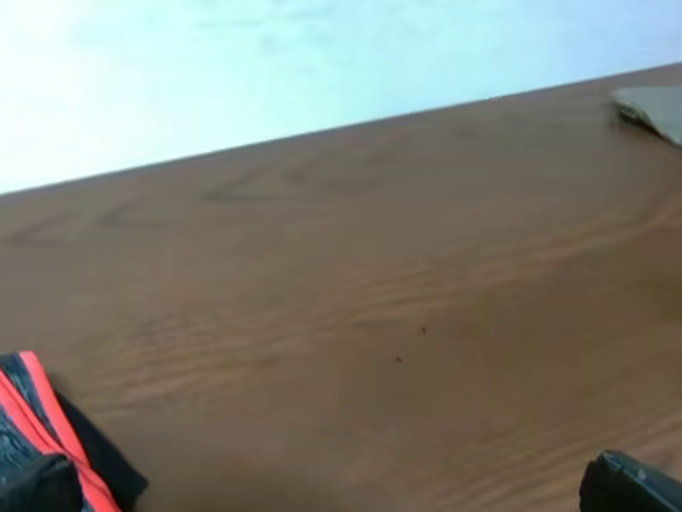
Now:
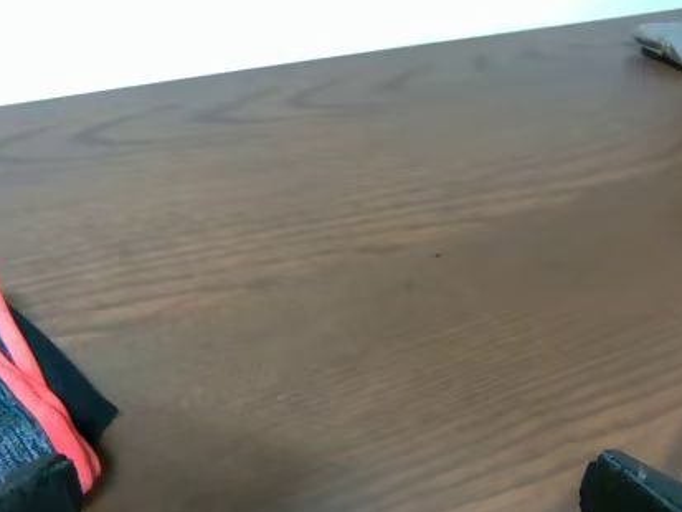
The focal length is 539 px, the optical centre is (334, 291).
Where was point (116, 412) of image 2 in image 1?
[146, 482]
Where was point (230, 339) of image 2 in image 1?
[242, 413]
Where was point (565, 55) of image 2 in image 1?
[546, 120]
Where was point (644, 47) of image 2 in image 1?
[620, 111]
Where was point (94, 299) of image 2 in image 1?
[124, 378]
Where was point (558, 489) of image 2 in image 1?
out of view
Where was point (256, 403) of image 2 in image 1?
[266, 473]
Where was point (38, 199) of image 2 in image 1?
[71, 281]
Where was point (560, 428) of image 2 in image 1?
[528, 491]
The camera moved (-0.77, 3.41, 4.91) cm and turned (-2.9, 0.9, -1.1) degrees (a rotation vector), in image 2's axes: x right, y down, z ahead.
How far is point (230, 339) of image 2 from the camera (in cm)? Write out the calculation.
Same point in image 1: (242, 413)
Lens distortion: small
Without the rotation = (242, 413) rotated by (2.9, -0.9, 1.1) degrees = (232, 383)
Parallax in y = 383 - 339 = 44 px
Pixels from centre = 383 - 291 = 92 px
Depth = (focal length × move down - pixels from centre × move ahead) / parallax = (539 × 3.41 - 92 × 4.91) / 44 = (1837.99 - 451.72) / 44 = 1386.27 / 44 = 31.5 cm
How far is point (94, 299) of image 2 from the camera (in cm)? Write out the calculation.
Same point in image 1: (124, 378)
Lens distortion: small
Without the rotation = (124, 378) rotated by (2.9, -0.9, 1.1) degrees = (114, 347)
Parallax in y = 347 - 299 = 48 px
Pixels from centre = 347 - 291 = 56 px
Depth = (focal length × move down - pixels from centre × move ahead) / parallax = (539 × 3.41 - 56 × 4.91) / 48 = (1837.99 - 274.96) / 48 = 1563.03 / 48 = 32.6 cm
